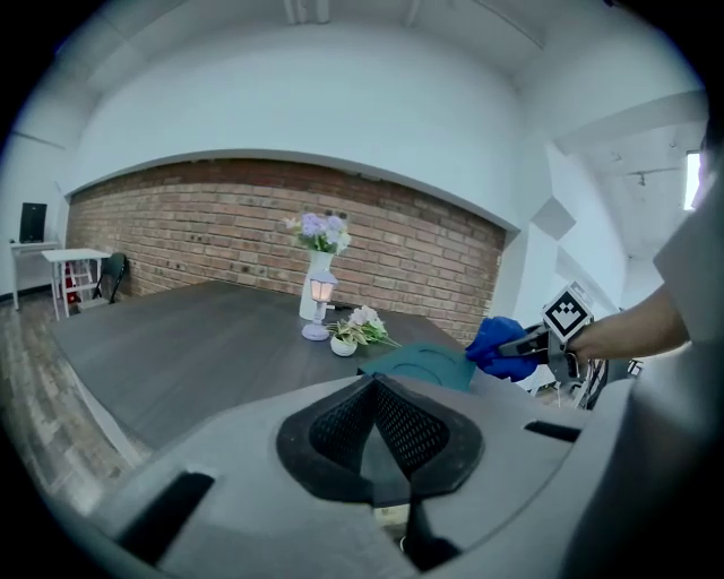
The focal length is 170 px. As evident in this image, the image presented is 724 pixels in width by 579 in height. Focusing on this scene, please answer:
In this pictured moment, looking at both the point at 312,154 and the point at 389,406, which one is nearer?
the point at 389,406

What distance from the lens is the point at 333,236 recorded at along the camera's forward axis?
49.7 centimetres

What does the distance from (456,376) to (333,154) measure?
2.918 ft

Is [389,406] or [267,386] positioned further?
[267,386]

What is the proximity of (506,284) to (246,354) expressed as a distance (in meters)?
1.301

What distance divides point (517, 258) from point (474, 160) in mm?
636

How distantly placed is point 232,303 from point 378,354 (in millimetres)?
533

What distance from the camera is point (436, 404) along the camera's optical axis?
6.6 cm

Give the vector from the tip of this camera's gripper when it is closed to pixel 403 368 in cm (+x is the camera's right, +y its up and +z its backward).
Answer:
(5.3, -7.6, -15.4)

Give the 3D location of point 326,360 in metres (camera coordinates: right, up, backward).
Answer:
(-0.089, -0.156, -0.357)

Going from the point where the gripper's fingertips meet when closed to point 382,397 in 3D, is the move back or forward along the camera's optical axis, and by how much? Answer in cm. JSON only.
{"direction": "back", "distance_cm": 1.9}

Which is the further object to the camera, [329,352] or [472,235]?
[472,235]

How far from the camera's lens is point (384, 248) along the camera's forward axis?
0.863m

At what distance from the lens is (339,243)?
21.39 inches

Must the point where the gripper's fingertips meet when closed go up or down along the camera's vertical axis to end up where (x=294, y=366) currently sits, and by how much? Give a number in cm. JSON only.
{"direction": "down", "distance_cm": 9.9}

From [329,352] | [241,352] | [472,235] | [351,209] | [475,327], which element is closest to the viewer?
[241,352]

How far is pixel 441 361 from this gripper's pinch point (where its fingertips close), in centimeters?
25.9

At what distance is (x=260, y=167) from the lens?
0.704 m

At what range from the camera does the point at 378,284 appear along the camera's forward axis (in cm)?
88.8

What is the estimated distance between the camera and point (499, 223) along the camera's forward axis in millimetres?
852

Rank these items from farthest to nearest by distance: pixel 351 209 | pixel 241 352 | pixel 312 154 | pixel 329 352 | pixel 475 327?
pixel 475 327 > pixel 351 209 > pixel 312 154 > pixel 329 352 > pixel 241 352

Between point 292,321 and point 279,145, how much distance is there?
777mm

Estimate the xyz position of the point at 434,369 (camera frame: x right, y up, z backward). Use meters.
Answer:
(0.120, -0.140, -0.273)

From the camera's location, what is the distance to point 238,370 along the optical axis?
0.246 meters

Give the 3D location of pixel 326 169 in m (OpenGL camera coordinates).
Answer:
(-0.205, 0.620, -0.756)

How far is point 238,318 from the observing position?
0.434m

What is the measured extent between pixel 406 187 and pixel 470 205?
354mm
